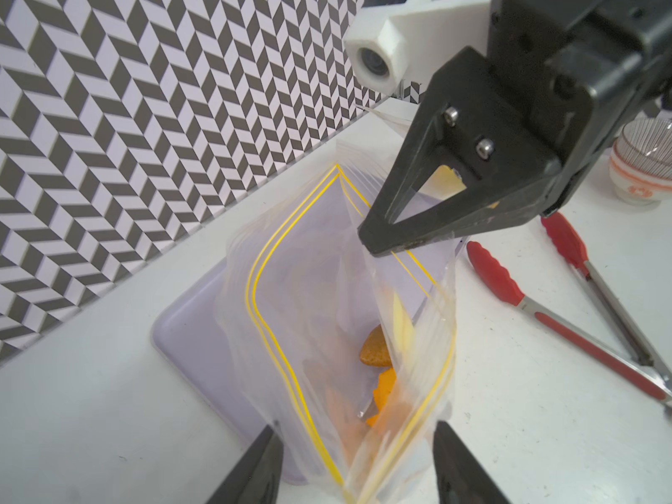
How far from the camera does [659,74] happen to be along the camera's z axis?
87 millimetres

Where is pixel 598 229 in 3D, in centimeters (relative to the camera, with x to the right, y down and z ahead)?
(35.0, -2.9, 37.7)

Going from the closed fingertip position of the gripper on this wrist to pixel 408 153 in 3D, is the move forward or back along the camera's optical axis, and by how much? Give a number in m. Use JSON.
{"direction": "forward", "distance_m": 0.041}

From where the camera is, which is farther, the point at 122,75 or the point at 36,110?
the point at 122,75

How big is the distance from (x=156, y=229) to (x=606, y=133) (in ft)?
1.722

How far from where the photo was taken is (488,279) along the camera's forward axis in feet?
1.079

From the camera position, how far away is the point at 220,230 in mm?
469

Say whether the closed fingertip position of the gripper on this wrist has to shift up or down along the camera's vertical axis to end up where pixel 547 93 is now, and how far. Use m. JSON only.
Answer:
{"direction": "up", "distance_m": 0.102}

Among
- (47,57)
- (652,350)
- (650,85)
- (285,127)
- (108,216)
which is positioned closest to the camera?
(650,85)

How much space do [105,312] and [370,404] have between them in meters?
0.373

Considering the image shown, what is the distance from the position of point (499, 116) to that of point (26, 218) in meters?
0.501

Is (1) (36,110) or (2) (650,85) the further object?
(1) (36,110)

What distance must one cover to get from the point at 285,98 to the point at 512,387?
54.9 centimetres

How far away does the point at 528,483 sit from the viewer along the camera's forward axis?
8.83 inches

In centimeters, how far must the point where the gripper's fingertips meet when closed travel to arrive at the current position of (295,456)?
20.1

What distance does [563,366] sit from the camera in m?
0.278

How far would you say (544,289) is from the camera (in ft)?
1.077

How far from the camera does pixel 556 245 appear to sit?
0.362m

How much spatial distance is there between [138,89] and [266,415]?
413 millimetres

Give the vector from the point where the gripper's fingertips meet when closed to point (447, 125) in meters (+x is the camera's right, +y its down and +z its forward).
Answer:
(0.050, -0.107, 0.035)

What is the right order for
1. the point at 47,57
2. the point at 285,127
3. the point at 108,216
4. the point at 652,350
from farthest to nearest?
1. the point at 285,127
2. the point at 108,216
3. the point at 47,57
4. the point at 652,350

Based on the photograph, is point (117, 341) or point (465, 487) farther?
point (117, 341)

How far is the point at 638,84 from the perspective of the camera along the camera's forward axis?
0.274ft

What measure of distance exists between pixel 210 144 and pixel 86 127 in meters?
0.157

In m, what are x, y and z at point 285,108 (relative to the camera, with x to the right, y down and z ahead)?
(-0.096, -0.257, 0.552)

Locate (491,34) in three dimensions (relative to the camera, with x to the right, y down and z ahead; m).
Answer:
(0.059, -0.078, 0.111)

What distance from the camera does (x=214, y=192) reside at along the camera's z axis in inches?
20.01
